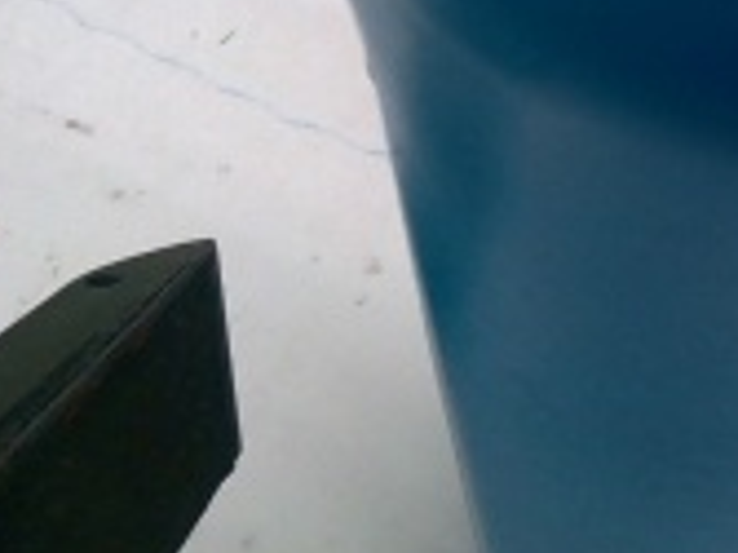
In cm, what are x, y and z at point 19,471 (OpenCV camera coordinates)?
(-2.2, 1.3, 7.1)

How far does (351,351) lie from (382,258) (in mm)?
22

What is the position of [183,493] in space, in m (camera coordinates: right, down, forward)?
(-0.015, 0.019, 0.090)

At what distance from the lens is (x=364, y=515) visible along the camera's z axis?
177 mm

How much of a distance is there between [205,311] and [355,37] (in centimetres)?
15.5

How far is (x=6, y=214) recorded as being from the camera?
0.734 ft

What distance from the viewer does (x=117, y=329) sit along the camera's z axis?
8.3cm

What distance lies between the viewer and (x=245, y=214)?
21.4 centimetres

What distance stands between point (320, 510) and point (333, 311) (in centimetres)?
4.0

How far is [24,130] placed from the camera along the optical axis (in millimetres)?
235

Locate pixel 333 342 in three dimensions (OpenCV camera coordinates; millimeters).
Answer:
(-6, 13, 195)

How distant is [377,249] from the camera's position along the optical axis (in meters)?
0.20

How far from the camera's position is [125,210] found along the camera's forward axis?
0.22m

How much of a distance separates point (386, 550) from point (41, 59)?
0.15m

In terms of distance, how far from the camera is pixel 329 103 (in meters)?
0.23

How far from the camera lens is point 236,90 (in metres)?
0.23
